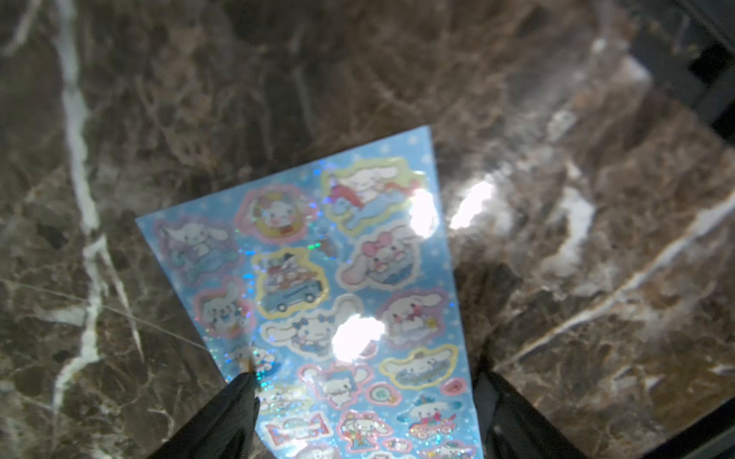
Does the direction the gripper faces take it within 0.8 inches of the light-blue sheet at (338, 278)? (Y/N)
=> N.
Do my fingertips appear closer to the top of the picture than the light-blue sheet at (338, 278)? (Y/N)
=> N.
